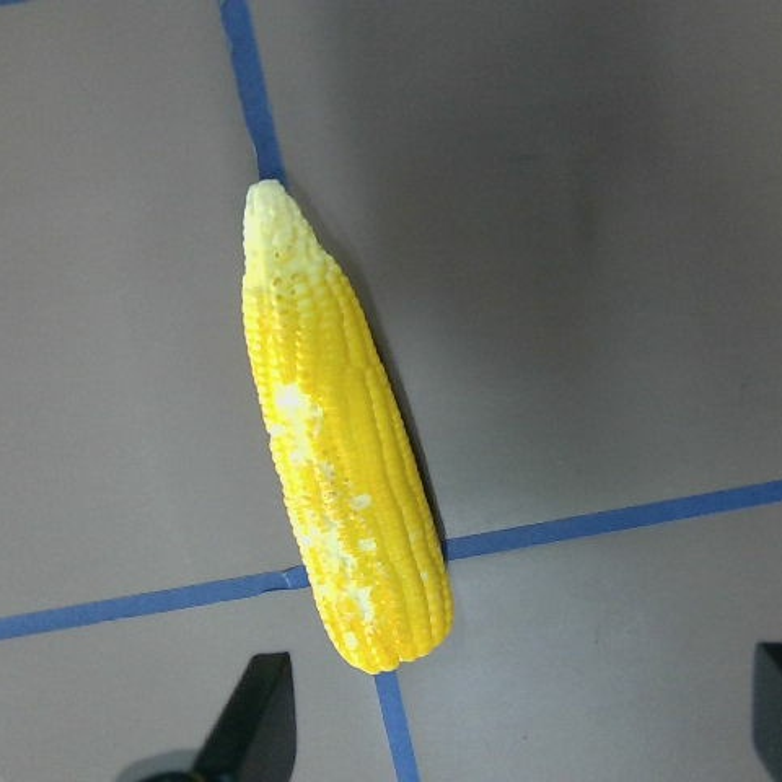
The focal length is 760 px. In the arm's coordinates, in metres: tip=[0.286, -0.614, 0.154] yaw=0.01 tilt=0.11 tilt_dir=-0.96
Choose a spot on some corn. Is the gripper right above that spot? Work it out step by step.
Corn: pixel (354, 497)
Where the gripper would land: (467, 456)
Gap right in the image ≈ -0.043 m
Gap up in the image ≈ 0.000 m
Image right, in the arm's axes = (cos(yaw), sin(yaw)) = (cos(0.01), sin(0.01)) = (1.000, 0.010)
Image up, in the arm's axes = (-sin(yaw), cos(yaw)) = (-0.010, 1.000)
Move = gap right × image right + gap up × image up = -0.043 × (1.000, 0.010) + 0.000 × (-0.010, 1.000) = (-0.043, 0.000) m
Goal = tip + move = (0.286, -0.614) + (-0.043, 0.000) = (0.243, -0.614) m
Distance to move = √((-0.043)² + 0.000²) = 0.043 m
Lined up (within 0.02 m)? 0.043 ≥ 0.02, so no
